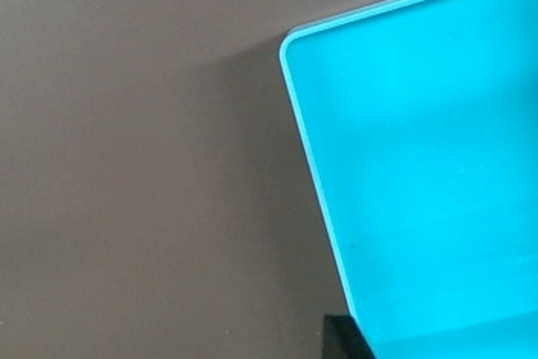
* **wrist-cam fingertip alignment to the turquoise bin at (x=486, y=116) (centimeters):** right 25.2 / up 1.9
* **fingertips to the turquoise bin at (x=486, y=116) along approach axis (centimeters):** 31.6
